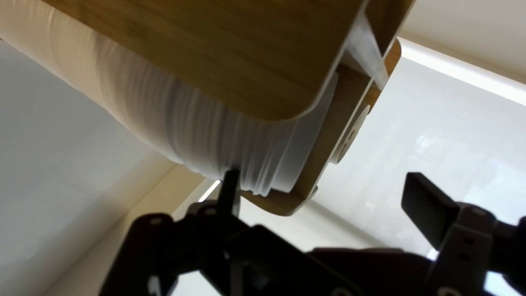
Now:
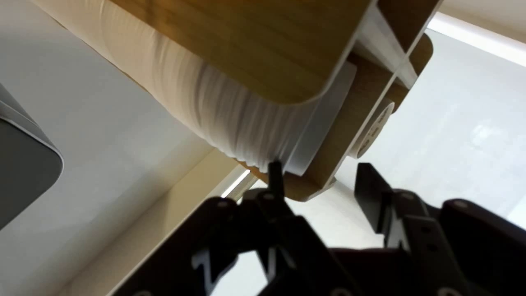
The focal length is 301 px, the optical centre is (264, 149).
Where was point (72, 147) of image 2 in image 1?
[10, 173]
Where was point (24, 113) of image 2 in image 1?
out of view
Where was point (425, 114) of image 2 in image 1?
[377, 125]
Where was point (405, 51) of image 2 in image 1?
[382, 55]
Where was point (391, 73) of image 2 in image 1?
[369, 78]
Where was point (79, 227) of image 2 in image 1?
[18, 265]
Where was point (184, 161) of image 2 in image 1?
[141, 183]
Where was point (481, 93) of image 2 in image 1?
[425, 104]
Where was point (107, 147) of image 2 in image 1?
[52, 171]
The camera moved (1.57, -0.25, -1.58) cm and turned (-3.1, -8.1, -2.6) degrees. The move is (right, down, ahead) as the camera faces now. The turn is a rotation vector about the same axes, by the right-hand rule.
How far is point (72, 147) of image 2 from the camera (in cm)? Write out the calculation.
Match in image 1: (10, 173)
Lens distortion: small
Corrected for the turn = (10, 173) rotated by (3.1, 8.1, 2.6) degrees = (75, 146)
Shift in x = 75 − 72 = 3 px, too small to triangulate
Estimated depth ≈ 56.8 cm
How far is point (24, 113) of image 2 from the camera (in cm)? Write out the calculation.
Match in image 1: out of view, so can't triangulate
Estimated depth ≈ 33.2 cm
